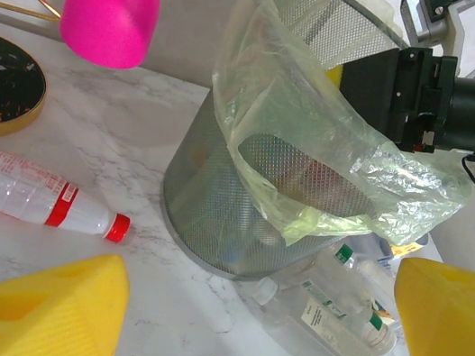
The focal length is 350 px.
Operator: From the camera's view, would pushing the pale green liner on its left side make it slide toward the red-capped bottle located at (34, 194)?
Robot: No
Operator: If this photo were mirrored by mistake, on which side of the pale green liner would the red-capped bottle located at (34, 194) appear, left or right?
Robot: Right
